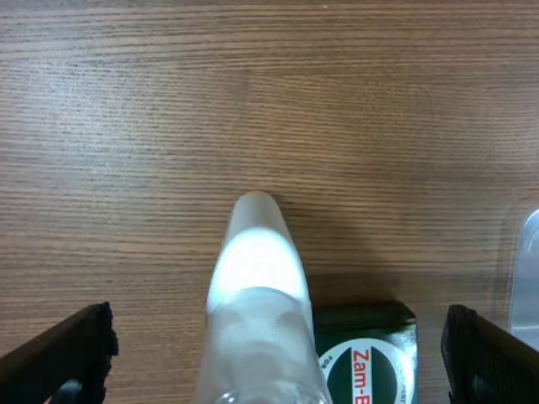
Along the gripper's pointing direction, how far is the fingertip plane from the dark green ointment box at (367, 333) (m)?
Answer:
0.072
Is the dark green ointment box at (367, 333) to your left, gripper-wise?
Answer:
nope
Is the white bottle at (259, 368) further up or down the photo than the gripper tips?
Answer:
down
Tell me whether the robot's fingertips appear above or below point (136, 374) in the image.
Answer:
above
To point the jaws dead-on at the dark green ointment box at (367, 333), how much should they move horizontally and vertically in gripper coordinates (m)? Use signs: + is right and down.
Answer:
(0.042, 0.080)
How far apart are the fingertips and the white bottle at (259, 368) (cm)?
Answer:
1.3
